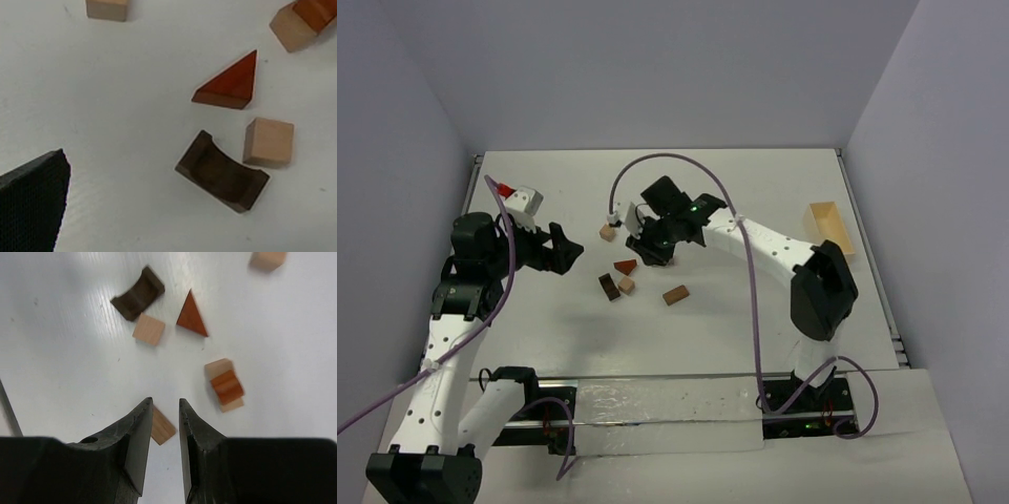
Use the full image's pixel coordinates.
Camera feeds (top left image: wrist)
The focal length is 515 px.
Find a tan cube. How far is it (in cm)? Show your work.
Location: (269, 142)
Endpoints: (245, 139), (292, 145)
Span in pixels = sqrt((292 - 245)**2 + (145 - 139)**2) = 47 px
Real span ~ 3.5 cm
Depth = focal length * real span / span in pixels = 515 * 3.5 / 47 = 38.4 cm
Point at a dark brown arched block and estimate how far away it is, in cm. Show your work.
Location: (222, 172)
Endpoints: (187, 149), (258, 197)
Span in pixels = sqrt((258 - 187)**2 + (197 - 149)**2) = 86 px
Real span ~ 6.0 cm
Depth = focal length * real span / span in pixels = 515 * 6.0 / 86 = 35.9 cm
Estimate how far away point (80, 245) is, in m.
0.353
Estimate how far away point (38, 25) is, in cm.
39.0
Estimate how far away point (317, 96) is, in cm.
42.7
